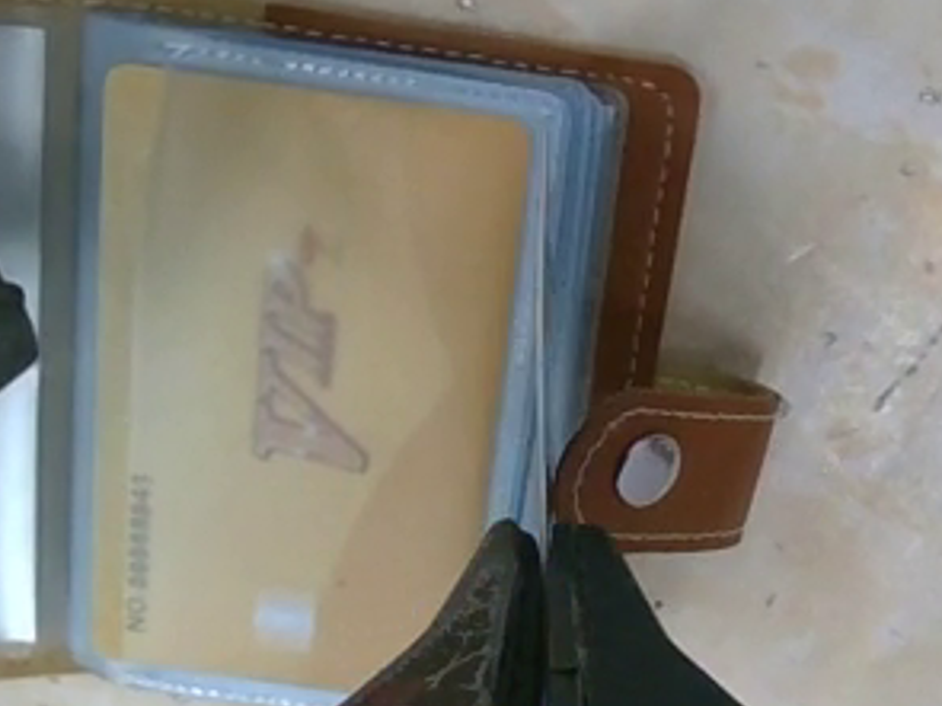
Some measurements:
> How far away from the viewer does the gold card at (314, 215) sit?
(A) 3.4 inches
(B) 6.9 inches
(B) 6.9 inches
> How wide is the gold card at (314, 215), so I know how far to open the claw?
(A) 2.2 inches
(B) 4.6 inches
(A) 2.2 inches
